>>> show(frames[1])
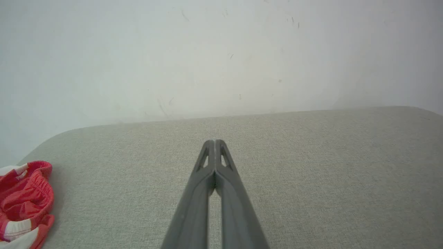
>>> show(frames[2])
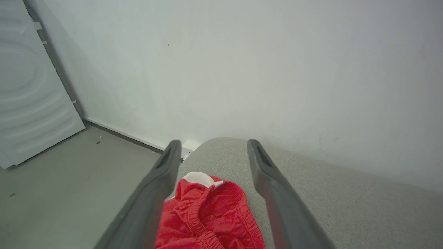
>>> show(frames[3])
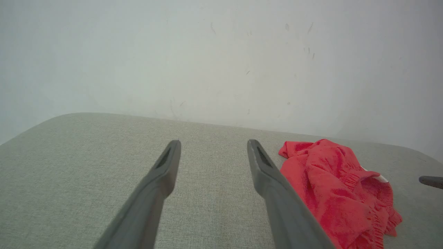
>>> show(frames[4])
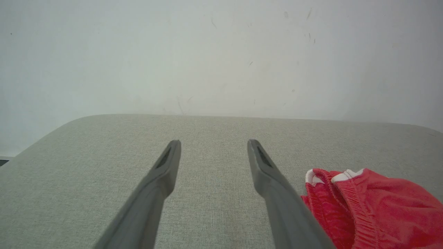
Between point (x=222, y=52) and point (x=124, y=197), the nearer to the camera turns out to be point (x=124, y=197).
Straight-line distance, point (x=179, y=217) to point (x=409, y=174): 364 mm.
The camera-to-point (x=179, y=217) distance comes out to 197 mm.
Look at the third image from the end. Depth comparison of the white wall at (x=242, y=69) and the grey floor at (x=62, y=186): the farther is the grey floor.
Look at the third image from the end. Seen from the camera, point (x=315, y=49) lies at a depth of 387 mm.
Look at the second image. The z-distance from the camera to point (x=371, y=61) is 347 mm.
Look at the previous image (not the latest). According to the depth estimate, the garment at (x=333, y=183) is 183 mm from the camera.
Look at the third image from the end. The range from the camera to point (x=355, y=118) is 416 mm.
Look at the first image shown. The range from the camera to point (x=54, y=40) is 435 mm.
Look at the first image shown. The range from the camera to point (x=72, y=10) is 402 mm.
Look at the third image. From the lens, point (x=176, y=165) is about 91 mm away.
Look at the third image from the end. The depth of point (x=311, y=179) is 342 mm.
